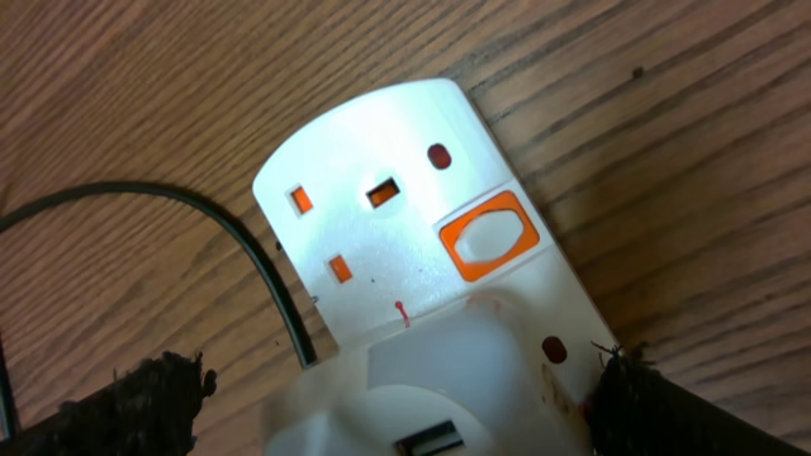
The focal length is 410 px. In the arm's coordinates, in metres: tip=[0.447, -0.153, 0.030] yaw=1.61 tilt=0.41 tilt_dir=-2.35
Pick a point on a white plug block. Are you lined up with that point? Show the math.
White plug block: pixel (431, 393)
Going straight down, the gripper lands at: (400, 377)
Offset right in the image ≈ 0.011 m
Offset up in the image ≈ 0.008 m (measured parallel to the ground, though from here the point appears below the landing spot)
Image right, in the arm's axes = (cos(yaw), sin(yaw)) = (cos(1.61), sin(1.61)) = (-0.039, 0.999)
Image up, in the arm's axes = (-sin(yaw), cos(yaw)) = (-0.999, -0.039)
Move = offset right * image right + offset up * image up = 0.011 * (-0.039, 0.999) + 0.008 * (-0.999, -0.039) = (-0.008, 0.011) m
Goal = tip + move = (0.447, -0.153) + (-0.008, 0.011) = (0.439, -0.142) m
Length of the move = sqrt((-0.008)^2 + 0.011^2) = 0.014 m
Lined up (within 0.02 m)? 0.014 < 0.02, so yes
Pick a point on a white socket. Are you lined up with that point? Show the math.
White socket: pixel (394, 190)
Going straight down, the gripper lands at: (400, 377)
Offset right in the image ≈ -0.007 m
Offset up in the image ≈ 0.041 m
Image right, in the arm's axes = (cos(yaw), sin(yaw)) = (cos(1.61), sin(1.61)) = (-0.039, 0.999)
Image up, in the arm's axes = (-sin(yaw), cos(yaw)) = (-0.999, -0.039)
Move = offset right * image right + offset up * image up = -0.007 * (-0.039, 0.999) + 0.041 * (-0.999, -0.039) = (-0.041, -0.009) m
Goal = tip + move = (0.447, -0.153) + (-0.041, -0.009) = (0.406, -0.162) m
Length of the move = sqrt((-0.041)^2 + (-0.009)^2) = 0.042 m
Lined up (within 0.02 m)? 0.042 >= 0.02, so no
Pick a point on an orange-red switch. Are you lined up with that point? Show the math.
Orange-red switch: pixel (488, 241)
Going straight down, the gripper lands at: (400, 377)
Offset right in the image ≈ 0.017 m
Offset up in the image ≈ 0.029 m
Image right, in the arm's axes = (cos(yaw), sin(yaw)) = (cos(1.61), sin(1.61)) = (-0.039, 0.999)
Image up, in the arm's axes = (-sin(yaw), cos(yaw)) = (-0.999, -0.039)
Move = offset right * image right + offset up * image up = 0.017 * (-0.039, 0.999) + 0.029 * (-0.999, -0.039) = (-0.030, 0.016) m
Goal = tip + move = (0.447, -0.153) + (-0.030, 0.016) = (0.417, -0.137) m
Length of the move = sqrt((-0.030)^2 + 0.016^2) = 0.034 m
Lined up (within 0.02 m)? 0.034 >= 0.02, so no
